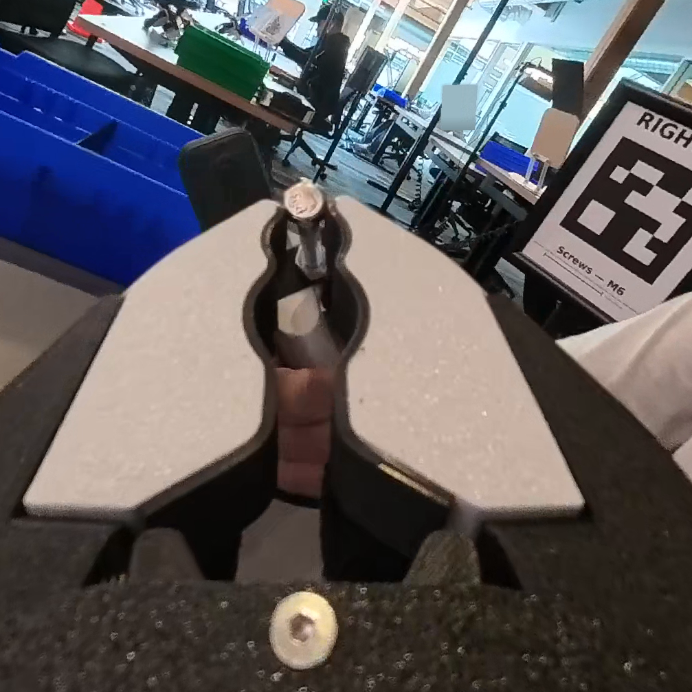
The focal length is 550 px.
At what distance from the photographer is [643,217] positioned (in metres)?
0.764

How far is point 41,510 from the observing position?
6.5 centimetres

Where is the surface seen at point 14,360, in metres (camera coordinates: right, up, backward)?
(-0.206, -0.005, -0.338)

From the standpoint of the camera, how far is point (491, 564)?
67 millimetres

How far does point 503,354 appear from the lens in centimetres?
8.6

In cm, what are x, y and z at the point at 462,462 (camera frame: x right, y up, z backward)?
(1.4, -1.3, -7.2)

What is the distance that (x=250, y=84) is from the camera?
65.00 inches

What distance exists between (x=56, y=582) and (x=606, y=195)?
86.9cm

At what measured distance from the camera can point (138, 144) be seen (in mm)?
571

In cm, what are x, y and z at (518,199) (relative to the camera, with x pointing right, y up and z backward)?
(86.8, 77.6, -277.2)

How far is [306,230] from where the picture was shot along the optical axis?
0.416 feet

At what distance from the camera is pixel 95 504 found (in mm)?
66

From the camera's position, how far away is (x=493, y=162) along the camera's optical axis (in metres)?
3.136
